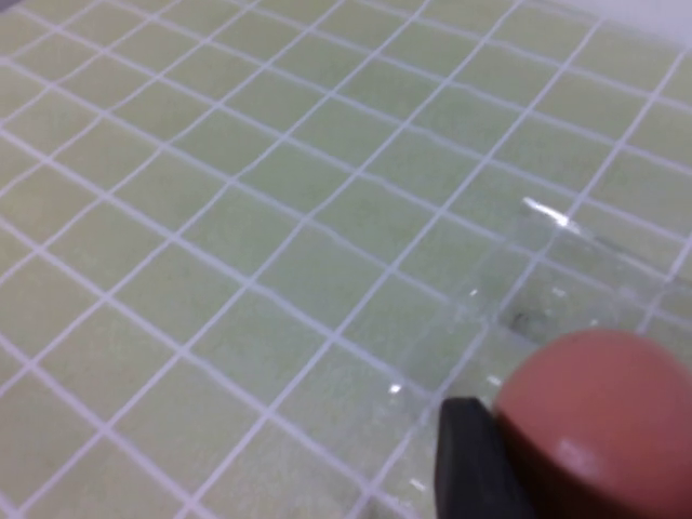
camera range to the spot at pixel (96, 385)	0.255 m
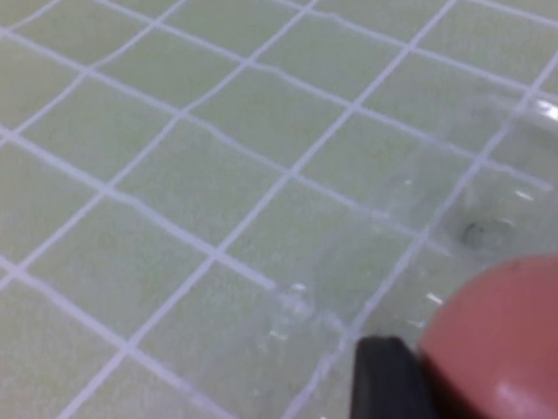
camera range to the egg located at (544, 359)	0.104 m
